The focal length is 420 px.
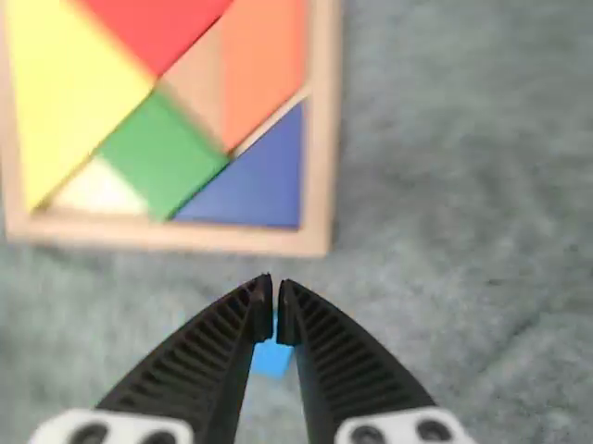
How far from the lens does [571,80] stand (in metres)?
0.153

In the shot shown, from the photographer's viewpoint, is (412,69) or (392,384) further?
(412,69)

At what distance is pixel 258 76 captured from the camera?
15.2cm

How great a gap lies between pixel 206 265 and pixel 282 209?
0.132ft

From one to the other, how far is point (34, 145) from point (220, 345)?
0.115 meters

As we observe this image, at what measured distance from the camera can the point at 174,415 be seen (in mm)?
76

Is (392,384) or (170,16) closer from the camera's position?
(392,384)

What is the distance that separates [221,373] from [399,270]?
10.2 cm

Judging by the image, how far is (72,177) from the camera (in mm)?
163

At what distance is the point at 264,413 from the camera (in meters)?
0.187

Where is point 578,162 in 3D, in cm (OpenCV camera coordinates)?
(10.8, -2.1, 16.0)

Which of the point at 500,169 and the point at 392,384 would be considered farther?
the point at 500,169

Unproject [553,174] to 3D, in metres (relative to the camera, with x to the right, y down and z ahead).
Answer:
(0.100, -0.017, 0.161)

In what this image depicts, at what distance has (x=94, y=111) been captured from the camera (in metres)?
0.154

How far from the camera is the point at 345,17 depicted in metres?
0.150

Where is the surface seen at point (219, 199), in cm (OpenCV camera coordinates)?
(-2.8, -0.7, 16.3)

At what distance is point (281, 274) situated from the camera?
0.173m

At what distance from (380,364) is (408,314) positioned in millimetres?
89

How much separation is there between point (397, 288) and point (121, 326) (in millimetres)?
117

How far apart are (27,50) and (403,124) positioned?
0.139 m

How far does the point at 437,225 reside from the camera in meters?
0.166
